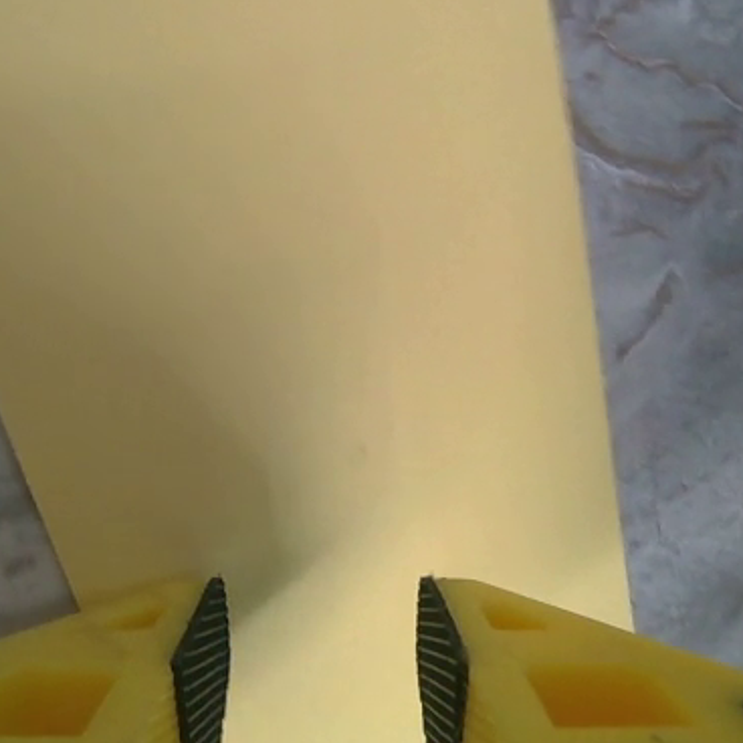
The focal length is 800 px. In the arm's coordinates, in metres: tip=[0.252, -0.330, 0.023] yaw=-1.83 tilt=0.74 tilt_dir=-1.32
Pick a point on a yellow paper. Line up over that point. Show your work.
Yellow paper: at (217, 95)
Going straight down, the gripper lands at: (272, 593)
Error right in the picture ≈ -0.008 m
Error up in the picture ≈ 0.061 m
Picture right, in the arm's axes = (cos(yaw), sin(yaw)) = (cos(-1.83), sin(-1.83)) = (-0.256, -0.967)
Picture up, in the arm's axes = (-sin(yaw), cos(yaw)) = (0.967, -0.256)
Move = error right * picture right + error up * picture up = -0.008 * (-0.256, -0.967) + 0.061 * (0.967, -0.256) = (0.061, -0.008) m
Goal = tip + move = (0.252, -0.330) + (0.061, -0.008) = (0.313, -0.338) m
Length of the move = sqrt(0.061^2 + (-0.008)^2) = 0.062 m
Lined up to begin with (within 0.02 m)? 0.062 >= 0.02, so no
